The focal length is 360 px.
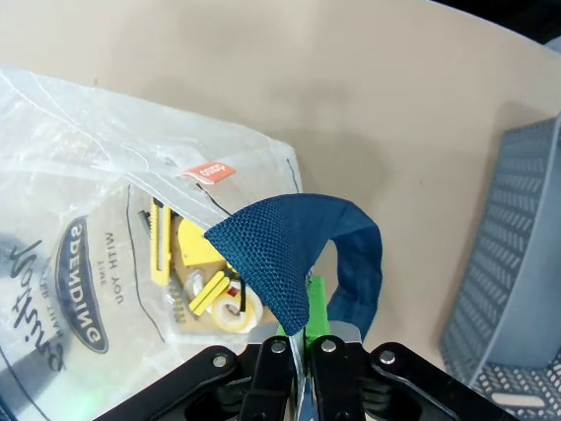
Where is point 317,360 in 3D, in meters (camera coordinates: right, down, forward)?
(0.011, 0.042, 0.095)

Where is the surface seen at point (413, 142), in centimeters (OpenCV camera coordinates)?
(14.6, -7.4, 37.1)

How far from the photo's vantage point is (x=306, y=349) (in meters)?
0.112

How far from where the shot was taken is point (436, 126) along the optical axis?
0.364 meters

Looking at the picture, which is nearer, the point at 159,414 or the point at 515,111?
the point at 159,414

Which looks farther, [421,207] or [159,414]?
[421,207]

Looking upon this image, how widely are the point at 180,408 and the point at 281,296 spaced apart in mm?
46

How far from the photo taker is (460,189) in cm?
36.4

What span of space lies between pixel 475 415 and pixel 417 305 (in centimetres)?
34.1

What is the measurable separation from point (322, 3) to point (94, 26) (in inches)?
13.42

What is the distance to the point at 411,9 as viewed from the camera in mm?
355

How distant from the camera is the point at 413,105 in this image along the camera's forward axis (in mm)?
367

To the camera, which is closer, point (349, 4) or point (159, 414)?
point (159, 414)

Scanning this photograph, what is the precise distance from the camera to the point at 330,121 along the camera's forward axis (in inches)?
15.31

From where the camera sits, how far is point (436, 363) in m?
0.383

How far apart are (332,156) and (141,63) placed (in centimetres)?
28.4

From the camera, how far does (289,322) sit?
0.110m
